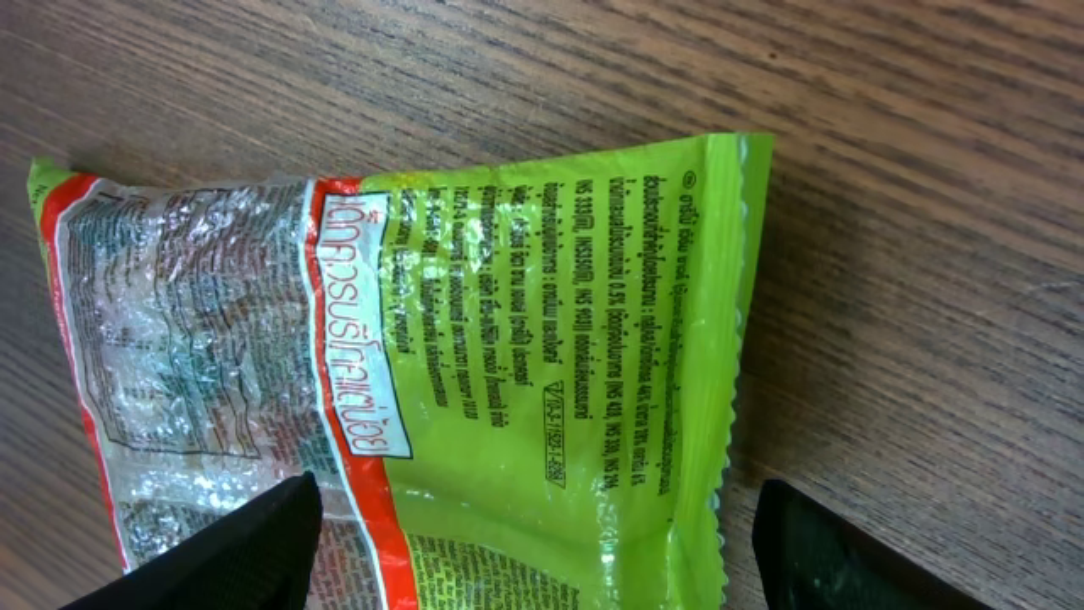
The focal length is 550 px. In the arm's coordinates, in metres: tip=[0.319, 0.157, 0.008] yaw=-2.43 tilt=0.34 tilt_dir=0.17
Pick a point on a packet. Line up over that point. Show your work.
Packet: at (446, 338)
Spot straight below the gripper: (535, 505)
Offset right in the picture ≈ -0.013 m
Offset up in the picture ≈ 0.031 m
Picture right, in the arm's axes = (cos(yaw), sin(yaw)) = (cos(-2.43), sin(-2.43)) = (-0.757, -0.653)
Picture up, in the arm's axes = (-sin(yaw), cos(yaw)) = (0.653, -0.757)
Move = offset right × picture right + offset up × picture up = -0.013 × (-0.757, -0.653) + 0.031 × (0.653, -0.757) = (0.030, -0.015) m
Target = tip + move = (0.319, 0.157) + (0.030, -0.015) = (0.349, 0.142) m
Distance to move = √(0.030² + (-0.015)²) = 0.034 m
Lined up before moving (within 0.02 m)? 0.034 ≥ 0.02, so no
